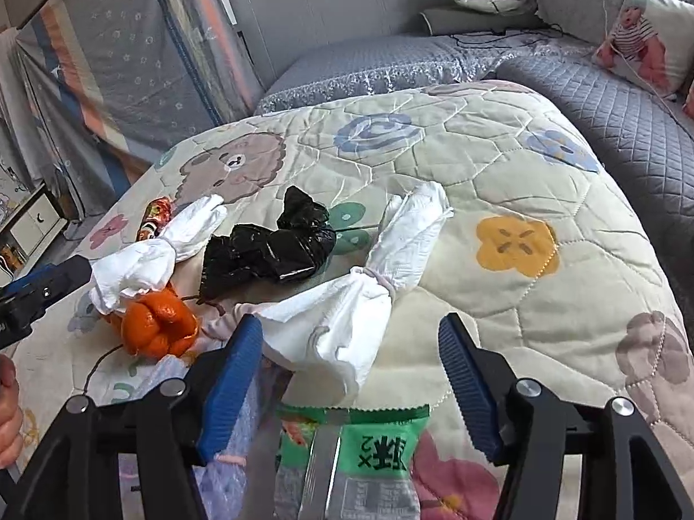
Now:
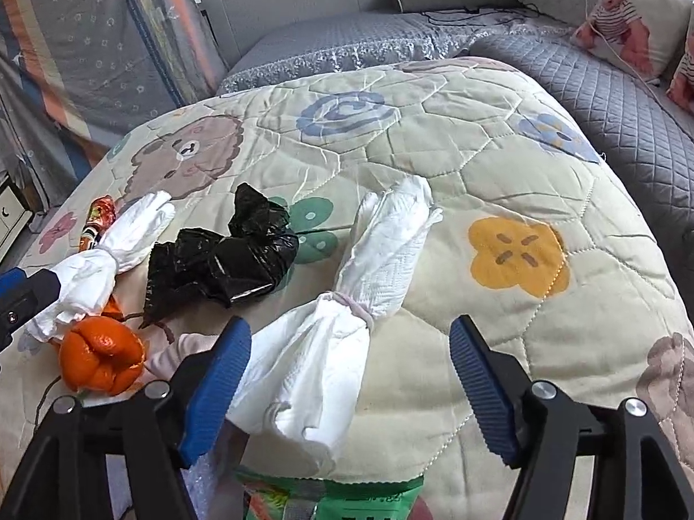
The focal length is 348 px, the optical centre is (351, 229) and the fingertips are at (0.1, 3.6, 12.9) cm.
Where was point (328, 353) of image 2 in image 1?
[358, 306]
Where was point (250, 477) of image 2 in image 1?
[288, 411]
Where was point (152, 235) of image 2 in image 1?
[207, 231]
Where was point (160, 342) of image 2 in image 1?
[213, 317]
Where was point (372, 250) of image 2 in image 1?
[394, 236]
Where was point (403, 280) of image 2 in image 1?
[420, 261]
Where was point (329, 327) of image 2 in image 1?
[359, 288]
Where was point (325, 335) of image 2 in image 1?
[356, 293]
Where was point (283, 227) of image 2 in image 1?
[324, 222]
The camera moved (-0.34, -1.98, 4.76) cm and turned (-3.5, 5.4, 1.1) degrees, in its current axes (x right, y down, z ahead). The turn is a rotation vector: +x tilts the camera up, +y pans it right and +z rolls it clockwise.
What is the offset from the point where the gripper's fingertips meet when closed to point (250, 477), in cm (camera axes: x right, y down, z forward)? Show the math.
Match in image 1: (288, 411)
Lens distortion: too large to triangulate
Depth by eye ≈ 11.2 cm
Right of the camera ≈ -4.2 cm
Down from the camera ≈ 10.2 cm
From the fingertips = (right, down, depth) − fingertips = (-4.2, 10.2, 11.2) − (0.1, 3.6, 12.9) = (-4.3, 6.6, -1.7) cm
Between the fingers? no
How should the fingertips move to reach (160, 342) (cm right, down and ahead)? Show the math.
Match in image 1: (213, 317)
Lens distortion: too large to triangulate
Depth by eye ≈ 20.3 cm
Right of the camera ≈ -13.1 cm
Down from the camera ≈ 7.8 cm
From the fingertips = (right, down, depth) − fingertips = (-13.1, 7.8, 20.3) − (0.1, 3.6, 12.9) = (-13.2, 4.2, 7.4) cm
Between the fingers? no
